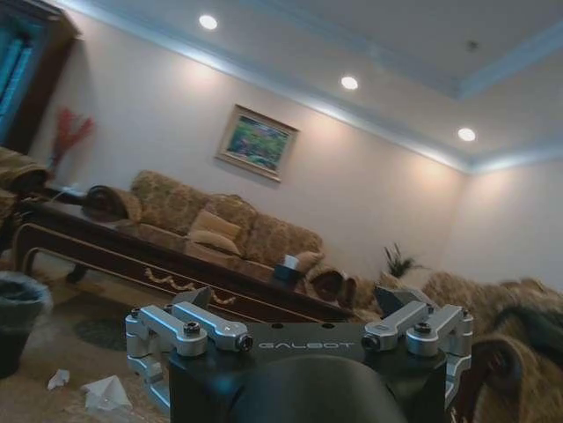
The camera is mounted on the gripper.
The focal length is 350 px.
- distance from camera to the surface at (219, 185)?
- Around 398 cm.
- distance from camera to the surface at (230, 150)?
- Around 402 cm.
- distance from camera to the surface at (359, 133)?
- Around 429 cm.
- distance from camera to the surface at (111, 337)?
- Around 175 cm.
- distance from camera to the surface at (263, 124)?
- Around 408 cm.
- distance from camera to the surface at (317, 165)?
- Around 418 cm.
